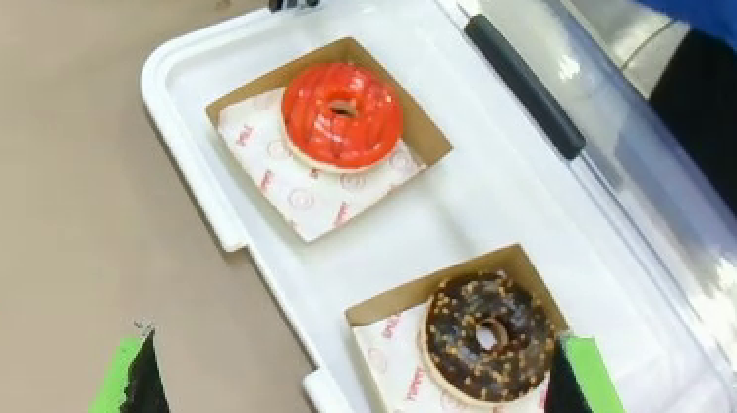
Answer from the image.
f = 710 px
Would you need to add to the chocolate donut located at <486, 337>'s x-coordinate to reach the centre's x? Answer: No
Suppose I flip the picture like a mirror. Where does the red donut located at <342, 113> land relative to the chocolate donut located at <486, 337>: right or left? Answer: Right
